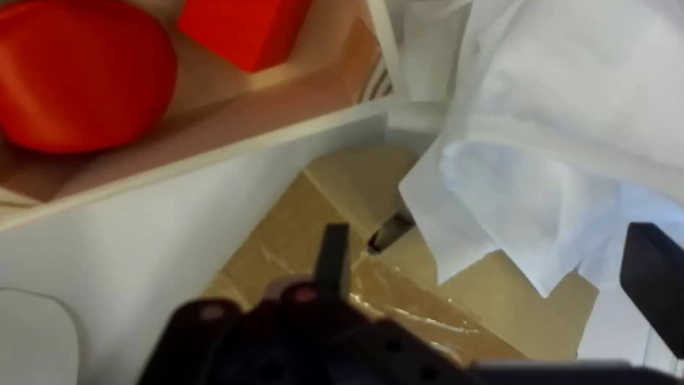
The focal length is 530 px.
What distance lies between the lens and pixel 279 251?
0.205m

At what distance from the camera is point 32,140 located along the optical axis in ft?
0.538

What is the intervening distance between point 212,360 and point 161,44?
10.9cm

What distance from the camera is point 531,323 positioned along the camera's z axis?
8.32 inches

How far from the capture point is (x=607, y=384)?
0.289 ft

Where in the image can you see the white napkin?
[592,81]

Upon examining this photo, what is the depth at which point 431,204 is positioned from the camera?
0.547 feet

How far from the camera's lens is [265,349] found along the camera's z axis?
114mm

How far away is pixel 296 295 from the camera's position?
0.117 metres

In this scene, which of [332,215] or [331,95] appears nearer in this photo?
[331,95]

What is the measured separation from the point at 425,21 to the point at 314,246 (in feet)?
0.299

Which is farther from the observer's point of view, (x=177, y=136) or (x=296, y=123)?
(x=177, y=136)

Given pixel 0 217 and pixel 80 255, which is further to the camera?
pixel 80 255

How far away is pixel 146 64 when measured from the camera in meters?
0.167

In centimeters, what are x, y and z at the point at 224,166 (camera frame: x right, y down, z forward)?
(-4.7, -1.1, 22.0)

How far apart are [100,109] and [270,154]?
69 mm

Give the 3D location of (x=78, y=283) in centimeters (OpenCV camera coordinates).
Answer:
(-11.2, 3.9, 23.8)
